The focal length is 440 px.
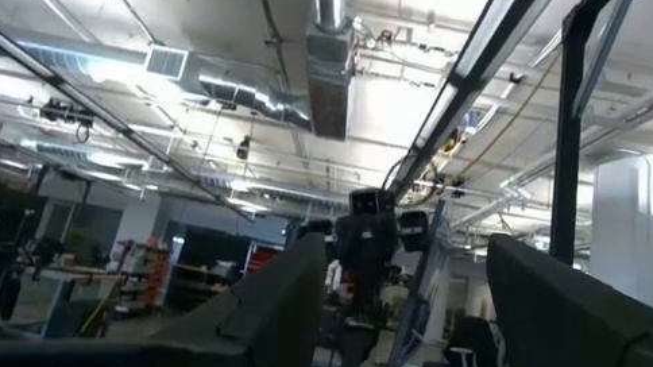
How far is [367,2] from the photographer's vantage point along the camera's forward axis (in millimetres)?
2790

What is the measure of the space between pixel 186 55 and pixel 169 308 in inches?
135.55

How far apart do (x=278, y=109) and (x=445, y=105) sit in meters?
1.76

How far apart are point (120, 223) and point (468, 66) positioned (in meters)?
5.13

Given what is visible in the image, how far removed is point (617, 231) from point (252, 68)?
3545 millimetres

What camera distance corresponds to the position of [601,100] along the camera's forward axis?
3188 millimetres

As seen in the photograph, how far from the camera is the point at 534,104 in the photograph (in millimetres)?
3447

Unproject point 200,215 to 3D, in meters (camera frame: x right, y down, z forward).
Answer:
(-1.691, 0.426, 6.116)

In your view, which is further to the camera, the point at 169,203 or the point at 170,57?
the point at 169,203

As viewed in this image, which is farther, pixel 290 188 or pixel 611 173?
pixel 290 188

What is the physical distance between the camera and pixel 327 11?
8.598 ft

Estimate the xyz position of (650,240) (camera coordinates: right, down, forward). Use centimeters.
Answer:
(280.8, 49.9, 351.3)

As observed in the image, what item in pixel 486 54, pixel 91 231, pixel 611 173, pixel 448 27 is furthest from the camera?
pixel 91 231

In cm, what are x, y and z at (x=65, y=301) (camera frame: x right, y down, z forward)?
(-227.3, 103.2, 405.1)

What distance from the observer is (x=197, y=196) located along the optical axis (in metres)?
6.14

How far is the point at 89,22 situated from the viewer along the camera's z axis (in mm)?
3798

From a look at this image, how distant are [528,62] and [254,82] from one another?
7.335 ft

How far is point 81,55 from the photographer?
375.7 centimetres

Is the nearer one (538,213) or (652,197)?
(652,197)

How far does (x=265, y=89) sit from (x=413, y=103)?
1.29 meters

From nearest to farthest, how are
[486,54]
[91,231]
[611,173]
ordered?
[486,54] → [611,173] → [91,231]

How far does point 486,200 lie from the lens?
211.51 inches

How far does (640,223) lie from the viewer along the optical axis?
3.54m
